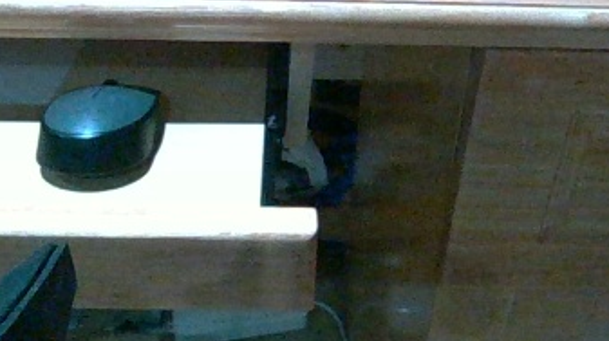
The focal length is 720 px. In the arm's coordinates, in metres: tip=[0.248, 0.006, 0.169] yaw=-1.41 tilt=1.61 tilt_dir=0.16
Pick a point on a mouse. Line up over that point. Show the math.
Mouse: at (102, 132)
Going straight down, the gripper lands: below the image
Offset right in the image ≈ -0.103 m
Offset up in the image ≈ 0.233 m
Image right, in the arm's axes = (cos(yaw), sin(yaw)) = (cos(-1.41), sin(-1.41)) = (0.160, -0.987)
Image up, in the arm's axes = (-sin(yaw), cos(yaw)) = (0.987, 0.160)
Move = offset right × image right + offset up × image up = -0.103 × (0.160, -0.987) + 0.233 × (0.987, 0.160) = (0.213, 0.139) m
Goal = tip + move = (0.248, 0.006) + (0.213, 0.139) = (0.461, 0.145) m
Length of the move = √(0.213² + 0.139²) = 0.254 m
Lined up before the move (within 0.02 m)? 0.254 ≥ 0.02, so no
